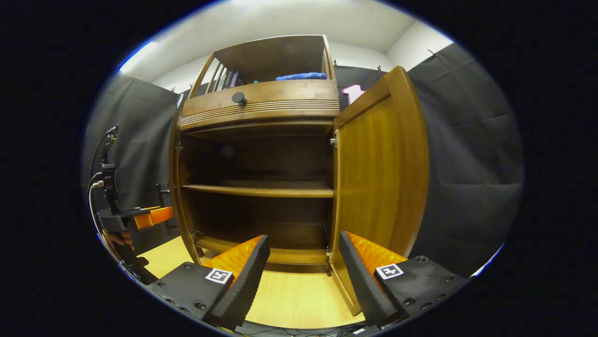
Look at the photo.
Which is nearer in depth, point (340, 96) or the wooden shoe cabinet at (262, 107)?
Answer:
That would be the wooden shoe cabinet at (262, 107).
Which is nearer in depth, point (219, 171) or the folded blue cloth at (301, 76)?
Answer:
That would be the folded blue cloth at (301, 76).
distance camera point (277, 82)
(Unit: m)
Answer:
Maybe 0.406 m.
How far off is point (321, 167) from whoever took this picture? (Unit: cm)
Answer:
I'd say 81.1 cm.
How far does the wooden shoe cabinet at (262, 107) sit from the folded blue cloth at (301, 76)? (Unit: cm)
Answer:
Around 20.5 cm.
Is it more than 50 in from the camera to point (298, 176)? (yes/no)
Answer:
no
